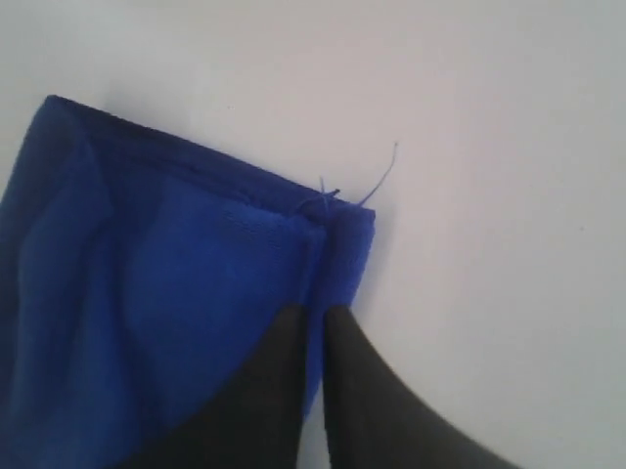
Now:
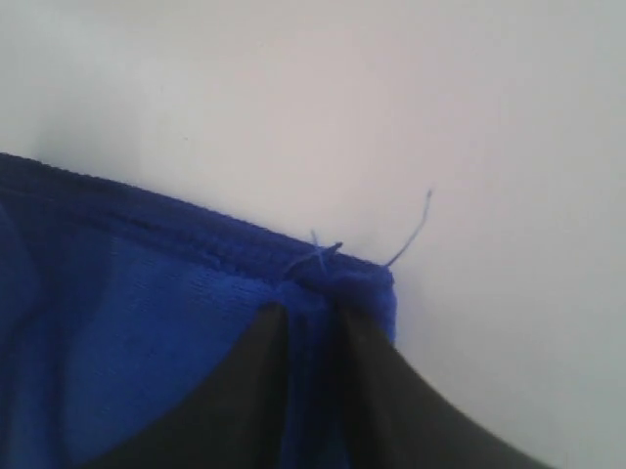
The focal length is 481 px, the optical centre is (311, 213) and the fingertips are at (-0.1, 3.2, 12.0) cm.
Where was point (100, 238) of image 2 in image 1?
[157, 177]
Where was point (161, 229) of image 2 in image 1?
[205, 172]
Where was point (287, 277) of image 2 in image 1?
[298, 211]
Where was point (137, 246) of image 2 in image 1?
[186, 181]
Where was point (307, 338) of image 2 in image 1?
[309, 256]
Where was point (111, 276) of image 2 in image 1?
[165, 201]
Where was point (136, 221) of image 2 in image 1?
[185, 165]
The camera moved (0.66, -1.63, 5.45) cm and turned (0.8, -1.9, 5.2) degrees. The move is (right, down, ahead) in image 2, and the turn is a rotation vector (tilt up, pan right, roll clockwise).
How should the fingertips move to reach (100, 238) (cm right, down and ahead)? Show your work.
Match in image 1: (157, 177)
Lens distortion: small
Corrected for the turn = (157, 177) rotated by (-0.8, 1.9, -5.2) degrees = (172, 197)
Parallax in x = 172 - 100 = 72 px
Pixels from centre = 172 - 311 = -139 px
Depth = (focal length × move right - pixels from centre × move ahead) / parallax = (481 × 0.66 - (-139) × 5.45) / 72 = (317.46 - (-757.55)) / 72 = 1075.01 / 72 = 14.9 cm
Right of the camera = (x - centre x) × depth / focal length = (100 - 311) × 14.9 / 481 = -6.5 cm
Down from the camera = (y - centre y) × depth / focal length = (238 - 213) × 14.9 / 481 = 0.8 cm
Offset = (right, down, depth) - fingertips = (-6.5, 0.8, 14.9) - (-0.1, 3.2, 12.0) = (-6.4, -2.4, 2.9) cm
Between the fingers? no
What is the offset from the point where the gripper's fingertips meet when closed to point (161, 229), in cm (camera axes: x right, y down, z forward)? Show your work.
Match in image 1: (205, 172)
Lens distortion: small
Corrected for the turn = (205, 172) rotated by (-0.8, 1.9, -5.2) degrees = (219, 188)
Parallax in x = 219 - 161 = 58 px
Pixels from centre = 219 - 311 = -92 px
Depth = (focal length × move right - pixels from centre × move ahead) / parallax = (481 × 0.66 - (-92) × 5.45) / 58 = (317.46 - (-501.4)) / 58 = 818.86 / 58 = 14.1 cm
Right of the camera = (x - centre x) × depth / focal length = (161 - 311) × 14.1 / 481 = -4.4 cm
Down from the camera = (y - centre y) × depth / focal length = (229 - 213) × 14.1 / 481 = 0.5 cm
Offset = (right, down, depth) - fingertips = (-4.4, 0.5, 14.1) - (-0.1, 3.2, 12.0) = (-4.3, -2.7, 2.1) cm
Between the fingers? no
